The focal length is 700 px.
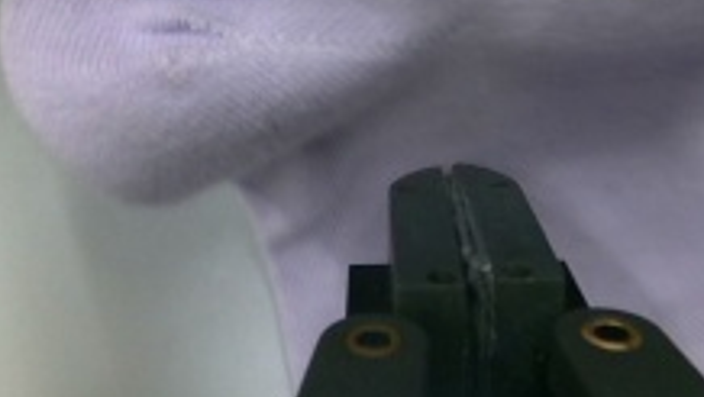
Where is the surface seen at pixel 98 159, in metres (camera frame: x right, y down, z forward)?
(-0.035, -0.005, 0.099)

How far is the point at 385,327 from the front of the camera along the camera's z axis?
0.069 m

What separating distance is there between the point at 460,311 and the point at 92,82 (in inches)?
2.14

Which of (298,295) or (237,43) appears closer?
(237,43)

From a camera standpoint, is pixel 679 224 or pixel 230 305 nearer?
pixel 679 224

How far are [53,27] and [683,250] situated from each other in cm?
8.8

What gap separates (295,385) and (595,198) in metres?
0.053

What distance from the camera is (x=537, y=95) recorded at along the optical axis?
0.318 ft

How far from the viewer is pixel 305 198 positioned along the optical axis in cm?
10.6

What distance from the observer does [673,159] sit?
10.0 centimetres

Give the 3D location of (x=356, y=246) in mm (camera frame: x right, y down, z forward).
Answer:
(1, 7, 103)

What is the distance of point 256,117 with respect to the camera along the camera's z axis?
87 millimetres

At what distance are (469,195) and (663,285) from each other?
29 millimetres

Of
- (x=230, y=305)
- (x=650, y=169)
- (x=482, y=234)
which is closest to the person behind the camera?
(x=482, y=234)

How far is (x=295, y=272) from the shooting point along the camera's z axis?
0.345 feet

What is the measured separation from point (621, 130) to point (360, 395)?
61 millimetres

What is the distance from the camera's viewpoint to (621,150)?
10.1 centimetres

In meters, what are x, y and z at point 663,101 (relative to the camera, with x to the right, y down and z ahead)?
(0.045, -0.014, 0.098)

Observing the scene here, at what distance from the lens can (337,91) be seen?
0.088 m

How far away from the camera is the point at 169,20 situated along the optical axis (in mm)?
81

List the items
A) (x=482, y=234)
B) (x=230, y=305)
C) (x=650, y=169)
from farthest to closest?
(x=230, y=305), (x=650, y=169), (x=482, y=234)

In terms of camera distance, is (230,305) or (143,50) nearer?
(143,50)

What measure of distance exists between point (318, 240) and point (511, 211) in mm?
32
